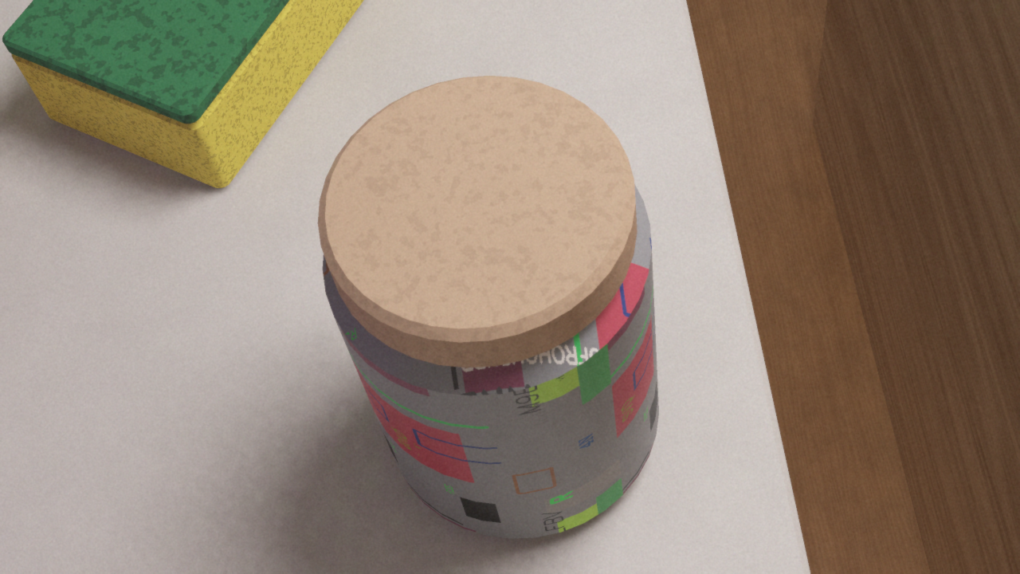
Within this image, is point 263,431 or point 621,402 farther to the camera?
point 263,431

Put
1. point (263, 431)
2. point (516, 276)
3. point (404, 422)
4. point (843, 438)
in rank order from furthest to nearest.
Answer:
point (843, 438), point (263, 431), point (404, 422), point (516, 276)

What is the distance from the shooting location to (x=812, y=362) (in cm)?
145.3

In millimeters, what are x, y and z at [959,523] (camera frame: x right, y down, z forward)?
(368, 194, 1199)

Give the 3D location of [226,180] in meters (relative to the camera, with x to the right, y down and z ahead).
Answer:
(-0.087, -0.033, 0.448)

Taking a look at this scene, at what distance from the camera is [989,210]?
0.992 m

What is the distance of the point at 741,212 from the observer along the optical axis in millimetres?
1551

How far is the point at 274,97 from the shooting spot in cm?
45.5

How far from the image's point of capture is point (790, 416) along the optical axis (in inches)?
56.11

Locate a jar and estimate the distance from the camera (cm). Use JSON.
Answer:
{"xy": [497, 300], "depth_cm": 29.4}

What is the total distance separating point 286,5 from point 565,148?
0.164 metres

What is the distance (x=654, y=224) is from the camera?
0.428 m

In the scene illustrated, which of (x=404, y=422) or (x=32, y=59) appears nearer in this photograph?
(x=404, y=422)

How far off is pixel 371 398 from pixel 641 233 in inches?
2.98

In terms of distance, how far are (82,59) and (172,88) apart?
0.104ft

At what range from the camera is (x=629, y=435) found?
35.6 cm

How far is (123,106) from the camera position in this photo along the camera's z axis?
43.3 centimetres

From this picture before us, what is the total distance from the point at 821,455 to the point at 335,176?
1.153 meters
